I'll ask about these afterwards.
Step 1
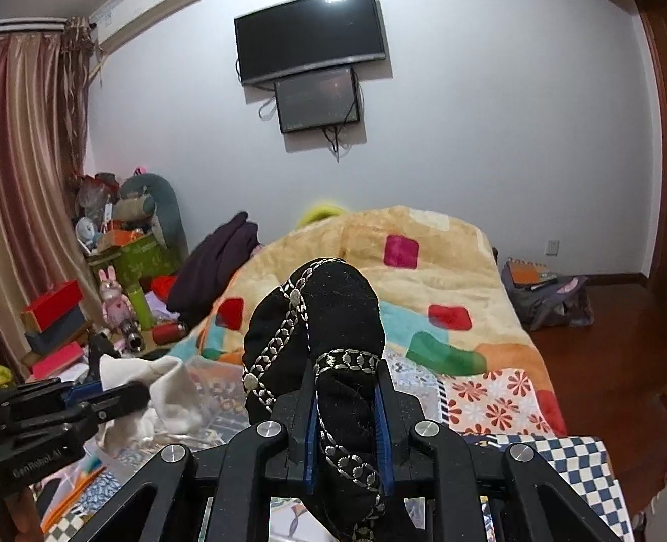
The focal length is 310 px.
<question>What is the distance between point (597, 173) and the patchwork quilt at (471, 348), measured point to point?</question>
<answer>Roughly 1625 millimetres in a straight line.</answer>
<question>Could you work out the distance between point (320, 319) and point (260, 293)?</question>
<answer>About 681 millimetres apart.</answer>
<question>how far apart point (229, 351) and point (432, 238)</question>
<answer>I get 576 millimetres.</answer>
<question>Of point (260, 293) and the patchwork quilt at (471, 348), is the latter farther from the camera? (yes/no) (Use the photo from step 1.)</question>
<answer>no</answer>
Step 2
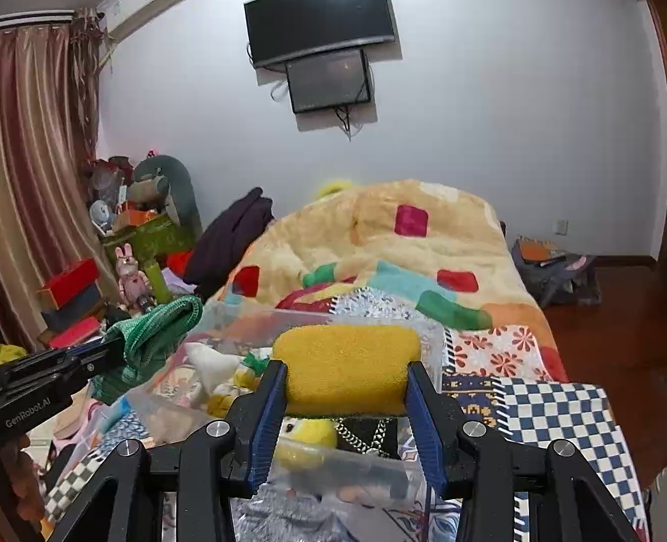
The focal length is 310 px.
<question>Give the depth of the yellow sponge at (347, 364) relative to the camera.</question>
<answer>Approximately 112 millimetres.</answer>
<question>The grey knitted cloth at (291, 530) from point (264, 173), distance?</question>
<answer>Approximately 1722 millimetres.</answer>
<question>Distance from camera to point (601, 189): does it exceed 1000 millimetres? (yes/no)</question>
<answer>yes</answer>
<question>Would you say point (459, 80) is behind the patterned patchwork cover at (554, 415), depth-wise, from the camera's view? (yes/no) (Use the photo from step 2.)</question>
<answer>yes</answer>
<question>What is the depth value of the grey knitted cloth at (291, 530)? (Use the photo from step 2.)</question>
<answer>Close to 143 millimetres.</answer>
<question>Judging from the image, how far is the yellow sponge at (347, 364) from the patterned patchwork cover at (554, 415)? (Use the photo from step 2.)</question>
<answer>approx 256 millimetres</answer>
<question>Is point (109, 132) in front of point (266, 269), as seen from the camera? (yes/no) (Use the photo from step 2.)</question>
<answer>no</answer>
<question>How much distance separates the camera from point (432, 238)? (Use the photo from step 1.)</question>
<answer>It's 779 millimetres away.</answer>
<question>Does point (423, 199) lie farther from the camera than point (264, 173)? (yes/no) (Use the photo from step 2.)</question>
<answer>no</answer>
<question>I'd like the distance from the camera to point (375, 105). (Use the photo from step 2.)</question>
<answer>It's 1393 millimetres away.</answer>
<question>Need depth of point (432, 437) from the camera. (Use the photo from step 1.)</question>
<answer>Around 69 millimetres.</answer>
